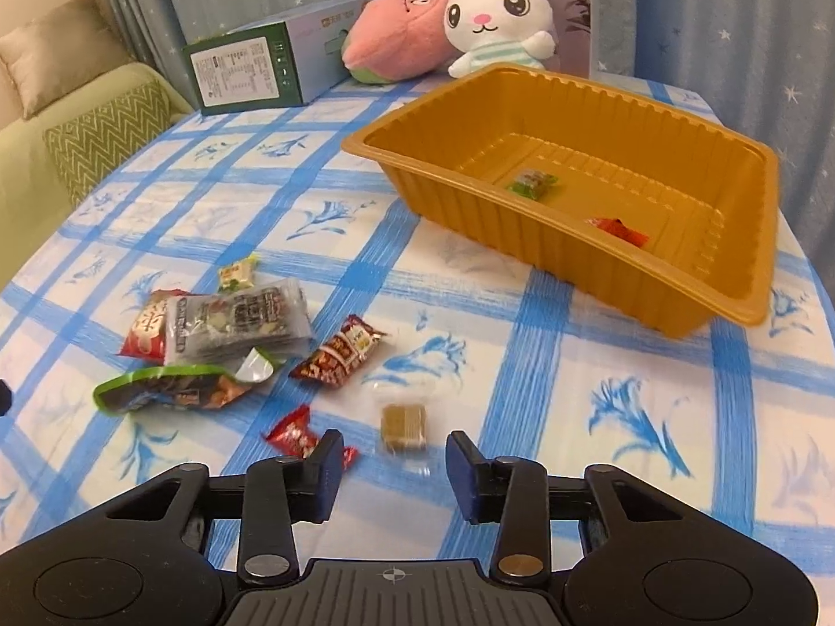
width across the brown square snack	2 centimetres
measured depth of the table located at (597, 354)	22 centimetres
